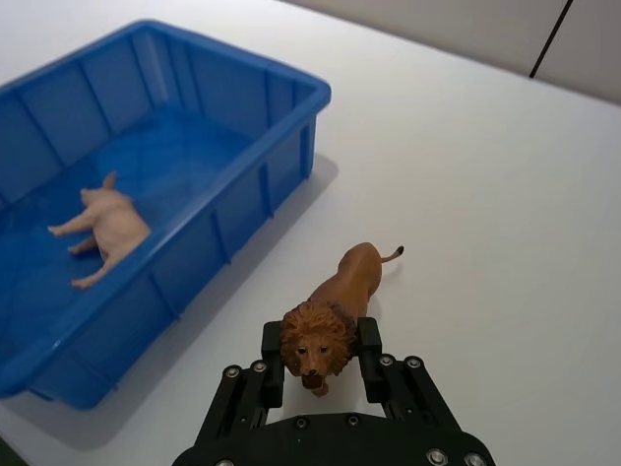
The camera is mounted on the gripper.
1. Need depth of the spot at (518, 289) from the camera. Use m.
About 0.248 metres
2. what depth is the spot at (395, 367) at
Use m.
About 0.144 metres
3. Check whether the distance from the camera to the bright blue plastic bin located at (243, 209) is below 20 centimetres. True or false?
False
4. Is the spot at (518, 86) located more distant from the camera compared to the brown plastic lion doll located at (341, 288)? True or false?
True
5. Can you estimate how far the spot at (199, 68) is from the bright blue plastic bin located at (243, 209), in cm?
About 14.0 centimetres
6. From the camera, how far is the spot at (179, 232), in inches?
About 7.1 inches
